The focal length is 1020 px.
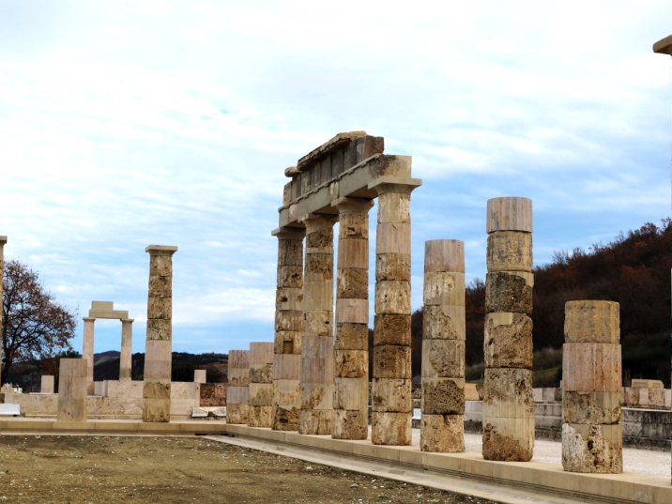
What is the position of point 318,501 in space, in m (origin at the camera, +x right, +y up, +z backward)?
(-0.20, -2.91, -11.95)

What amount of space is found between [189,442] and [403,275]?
7191 millimetres

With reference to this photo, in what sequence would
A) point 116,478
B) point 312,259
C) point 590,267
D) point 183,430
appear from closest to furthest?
1. point 116,478
2. point 312,259
3. point 183,430
4. point 590,267

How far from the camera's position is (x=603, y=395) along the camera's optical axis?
1205cm

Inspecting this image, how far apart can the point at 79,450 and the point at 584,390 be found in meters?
10.9

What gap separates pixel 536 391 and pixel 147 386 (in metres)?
10.7

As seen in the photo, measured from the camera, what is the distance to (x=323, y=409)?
65.3 feet

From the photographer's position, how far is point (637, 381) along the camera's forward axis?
27373 mm

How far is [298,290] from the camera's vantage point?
22579mm

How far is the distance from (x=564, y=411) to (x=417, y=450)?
3.93m

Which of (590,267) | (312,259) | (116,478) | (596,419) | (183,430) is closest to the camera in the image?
(596,419)

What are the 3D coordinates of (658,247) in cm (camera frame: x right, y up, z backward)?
(1487, 22, -4774)

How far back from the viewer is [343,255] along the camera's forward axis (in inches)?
754

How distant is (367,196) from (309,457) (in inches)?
191

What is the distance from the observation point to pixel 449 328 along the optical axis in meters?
15.8

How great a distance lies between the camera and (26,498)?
11.7 meters

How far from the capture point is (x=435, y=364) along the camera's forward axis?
15707mm

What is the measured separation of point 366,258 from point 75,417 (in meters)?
9.43

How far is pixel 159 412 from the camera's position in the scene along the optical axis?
25.4 m

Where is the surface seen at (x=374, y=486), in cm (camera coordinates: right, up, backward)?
(50, -312, -1362)

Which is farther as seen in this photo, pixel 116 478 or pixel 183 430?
pixel 183 430

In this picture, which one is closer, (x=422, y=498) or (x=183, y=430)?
(x=422, y=498)
